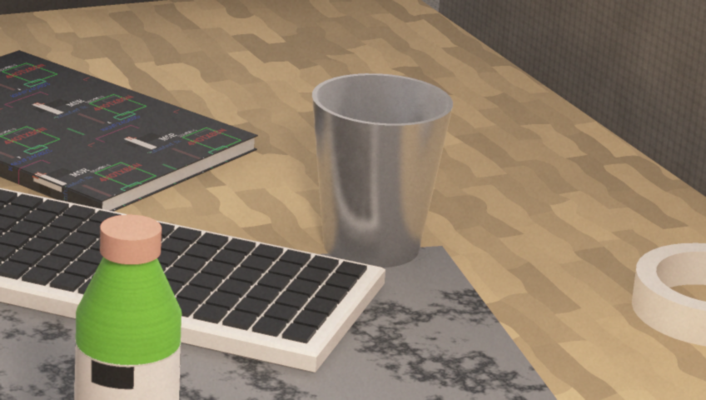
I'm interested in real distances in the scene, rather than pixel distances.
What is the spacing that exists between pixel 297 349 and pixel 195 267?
4.53 inches

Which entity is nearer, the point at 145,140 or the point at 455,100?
the point at 145,140

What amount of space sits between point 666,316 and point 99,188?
396 mm

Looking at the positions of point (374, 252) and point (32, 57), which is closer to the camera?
point (374, 252)

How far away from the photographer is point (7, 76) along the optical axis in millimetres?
1615

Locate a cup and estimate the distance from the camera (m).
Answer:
(377,163), 1.335 m

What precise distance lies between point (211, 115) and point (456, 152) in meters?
0.191

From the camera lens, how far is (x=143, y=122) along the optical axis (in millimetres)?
1549

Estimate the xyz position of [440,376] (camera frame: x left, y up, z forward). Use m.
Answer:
(-0.052, -0.104, 1.247)

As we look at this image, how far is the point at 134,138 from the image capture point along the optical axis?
1.518 meters

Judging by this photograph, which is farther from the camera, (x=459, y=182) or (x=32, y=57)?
(x=32, y=57)

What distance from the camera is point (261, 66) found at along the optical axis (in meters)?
1.705

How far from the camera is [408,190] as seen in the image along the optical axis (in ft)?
4.434

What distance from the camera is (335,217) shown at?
4.491 ft

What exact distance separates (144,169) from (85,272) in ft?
0.584

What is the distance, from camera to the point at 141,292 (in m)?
1.038

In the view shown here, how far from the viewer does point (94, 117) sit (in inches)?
61.07

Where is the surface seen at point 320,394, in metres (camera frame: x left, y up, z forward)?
(0.019, -0.112, 1.218)
